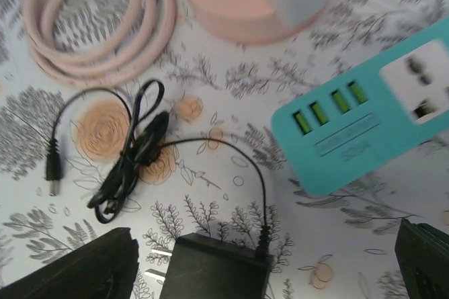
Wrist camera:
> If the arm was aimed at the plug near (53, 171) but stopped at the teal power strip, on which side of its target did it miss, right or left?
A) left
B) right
B) right
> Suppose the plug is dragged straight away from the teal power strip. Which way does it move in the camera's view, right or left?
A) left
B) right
A) left
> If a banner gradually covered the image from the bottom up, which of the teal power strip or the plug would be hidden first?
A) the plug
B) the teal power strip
A) the plug
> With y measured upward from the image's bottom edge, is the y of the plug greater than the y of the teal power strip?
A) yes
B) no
B) no
